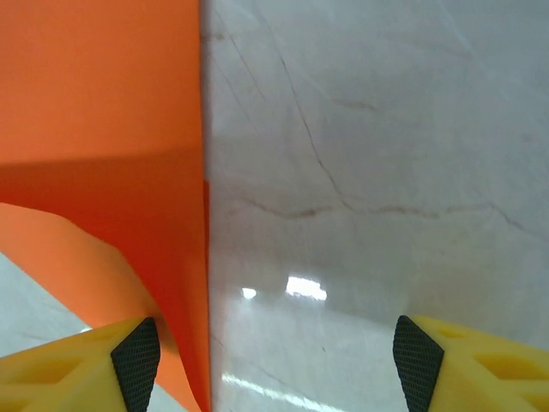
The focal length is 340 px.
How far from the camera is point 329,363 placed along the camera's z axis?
0.352ft

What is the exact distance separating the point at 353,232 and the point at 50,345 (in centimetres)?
7.8

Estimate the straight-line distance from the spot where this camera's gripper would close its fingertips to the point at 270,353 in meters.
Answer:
0.024

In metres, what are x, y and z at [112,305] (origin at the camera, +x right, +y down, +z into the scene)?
(-0.058, 0.036, 0.123)

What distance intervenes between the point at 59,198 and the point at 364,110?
104mm

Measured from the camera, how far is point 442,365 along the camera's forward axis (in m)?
0.069

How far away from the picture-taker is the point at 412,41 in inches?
3.11

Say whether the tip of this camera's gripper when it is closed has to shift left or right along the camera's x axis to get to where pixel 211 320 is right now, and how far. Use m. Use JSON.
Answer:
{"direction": "left", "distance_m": 0.022}

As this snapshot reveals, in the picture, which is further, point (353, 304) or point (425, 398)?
point (353, 304)

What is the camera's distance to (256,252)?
104 millimetres

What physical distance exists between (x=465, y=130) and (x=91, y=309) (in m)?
0.136

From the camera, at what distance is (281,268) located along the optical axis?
0.338 ft

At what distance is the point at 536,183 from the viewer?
0.080 metres

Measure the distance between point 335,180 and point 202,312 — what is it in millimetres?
63

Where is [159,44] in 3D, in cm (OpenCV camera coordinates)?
(-3.1, -4.5, 9.3)

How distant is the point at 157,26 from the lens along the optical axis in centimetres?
9.2

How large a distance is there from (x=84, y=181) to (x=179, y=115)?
42 mm

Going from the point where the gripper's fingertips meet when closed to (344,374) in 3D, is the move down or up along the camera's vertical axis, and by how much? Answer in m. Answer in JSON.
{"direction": "down", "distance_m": 0.018}

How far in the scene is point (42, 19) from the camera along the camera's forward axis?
101mm

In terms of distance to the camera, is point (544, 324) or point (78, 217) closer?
point (544, 324)

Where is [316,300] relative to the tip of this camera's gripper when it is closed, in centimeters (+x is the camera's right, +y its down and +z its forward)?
(1.2, -0.6, 1.0)

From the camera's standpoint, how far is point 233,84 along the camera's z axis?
93 millimetres

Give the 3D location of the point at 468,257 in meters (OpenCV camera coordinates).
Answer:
(0.052, 0.013, 0.088)

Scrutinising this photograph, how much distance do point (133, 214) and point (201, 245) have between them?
0.025 m

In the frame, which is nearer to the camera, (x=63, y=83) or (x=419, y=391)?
(x=419, y=391)
